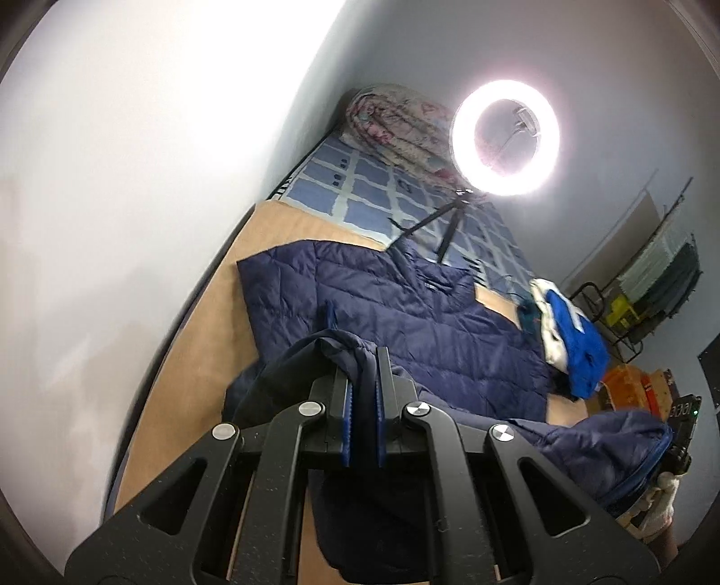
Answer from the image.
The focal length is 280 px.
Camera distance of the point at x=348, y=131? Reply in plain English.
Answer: It's 92.5 centimeters away.
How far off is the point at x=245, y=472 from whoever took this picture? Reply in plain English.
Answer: Around 6.1 centimeters.
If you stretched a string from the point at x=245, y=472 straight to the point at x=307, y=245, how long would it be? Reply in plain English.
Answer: I'd say 39.4 centimeters.
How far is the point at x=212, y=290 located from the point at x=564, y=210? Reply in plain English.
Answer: Roughly 198.3 centimeters.
